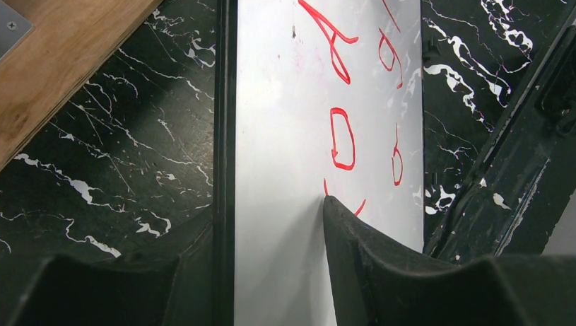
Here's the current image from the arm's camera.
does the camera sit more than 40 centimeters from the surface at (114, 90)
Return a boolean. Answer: False
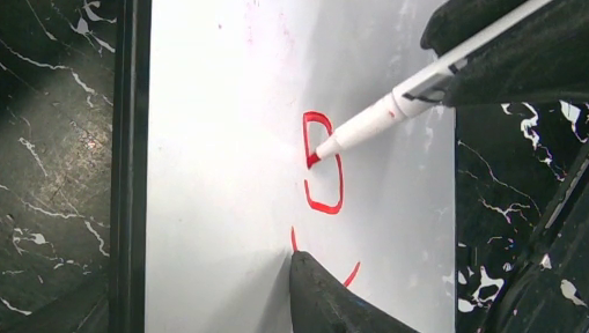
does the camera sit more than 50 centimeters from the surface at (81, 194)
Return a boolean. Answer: False
